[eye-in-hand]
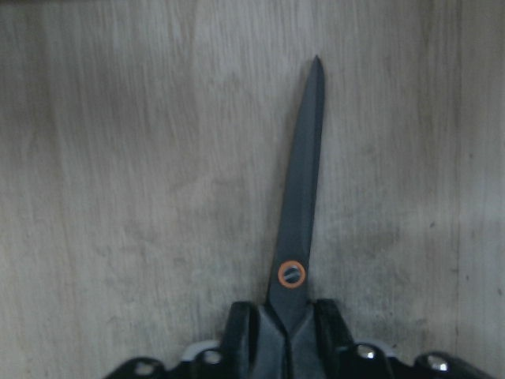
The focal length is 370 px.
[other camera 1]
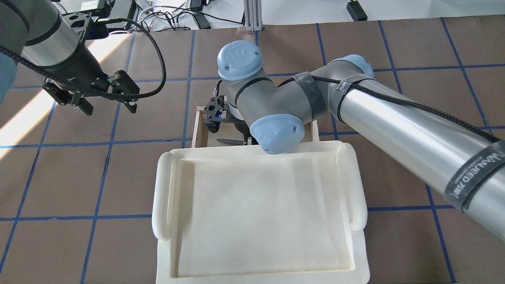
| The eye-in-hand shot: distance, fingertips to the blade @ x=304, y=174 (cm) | 6.8 |
